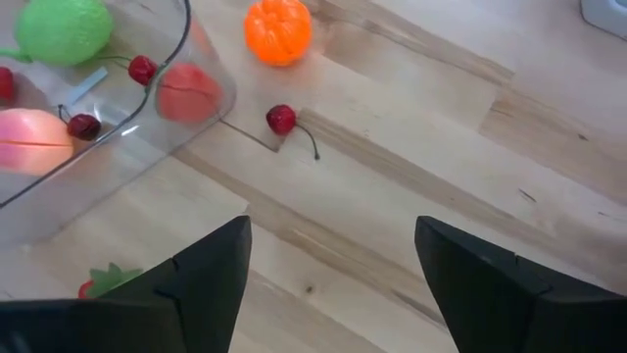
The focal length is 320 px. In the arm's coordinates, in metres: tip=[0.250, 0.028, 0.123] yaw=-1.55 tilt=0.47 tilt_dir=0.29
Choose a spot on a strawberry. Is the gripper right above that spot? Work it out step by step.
Strawberry: at (103, 280)
Spot straight below the gripper: (351, 218)
Offset right in the image ≈ -0.186 m
Offset up in the image ≈ -0.048 m
Image right, in the arm's axes = (cos(yaw), sin(yaw)) = (cos(-1.55), sin(-1.55)) = (0.021, -1.000)
Image up, in the arm's axes = (-sin(yaw), cos(yaw)) = (1.000, 0.021)
Move = offset right * image right + offset up * image up = -0.186 * (0.021, -1.000) + (-0.048) * (1.000, 0.021) = (-0.052, 0.185) m
Goal = tip + move = (0.250, 0.028) + (-0.052, 0.185) = (0.198, 0.213) m
Distance to move = sqrt((-0.052)^2 + 0.185^2) = 0.192 m
Lined up (within 0.02 m)? 0.192 >= 0.02, so no
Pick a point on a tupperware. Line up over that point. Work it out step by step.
Tupperware: at (147, 147)
Spot straight below the gripper: (351, 218)
Offset right in the image ≈ -0.169 m
Offset up in the image ≈ 0.058 m
Image right, in the arm's axes = (cos(yaw), sin(yaw)) = (cos(-1.55), sin(-1.55)) = (0.021, -1.000)
Image up, in the arm's axes = (-sin(yaw), cos(yaw)) = (1.000, 0.021)
Move = offset right * image right + offset up * image up = -0.169 * (0.021, -1.000) + 0.058 * (1.000, 0.021) = (0.054, 0.170) m
Goal = tip + move = (0.250, 0.028) + (0.054, 0.170) = (0.304, 0.198) m
Distance to move = sqrt(0.054^2 + 0.170^2) = 0.178 m
Lined up to begin with (within 0.02 m)? 0.178 >= 0.02, so no
